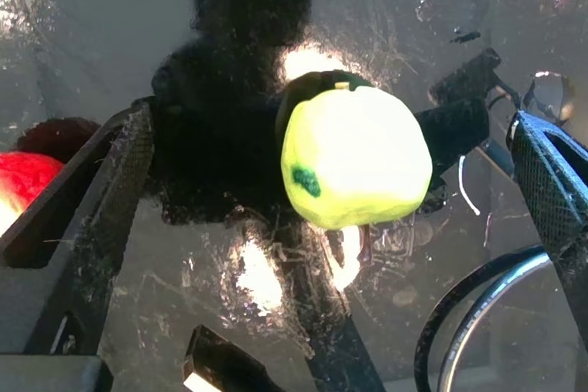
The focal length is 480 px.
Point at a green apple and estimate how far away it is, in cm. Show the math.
Pixel: (355, 154)
Opposite edges: (281, 167), (426, 145)
Apparent span = sqrt((426 - 281)^2 + (167 - 145)^2) = 147 px
True span ≈ 3.2 cm
Depth = focal length * true span / apparent span = 480 * 3.2 / 147 = 10.4 cm
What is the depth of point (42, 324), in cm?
6.5
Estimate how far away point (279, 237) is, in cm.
13.6
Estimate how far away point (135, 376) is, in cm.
14.5
